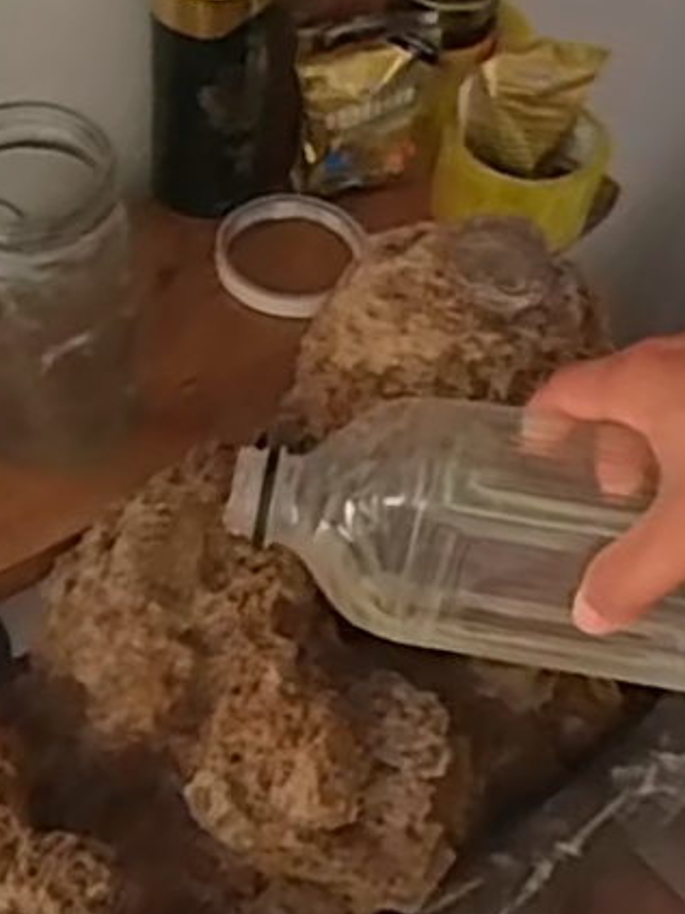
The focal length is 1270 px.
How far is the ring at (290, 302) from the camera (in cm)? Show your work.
Opposite edges: (214, 240), (364, 240)
Real size ≈ 8.6 cm
Size in pixels = 364 − 214 = 150 px
Depth = focal length × real size ÷ size in pixels = 1270 × 8.6 ÷ 150 = 72.8 cm
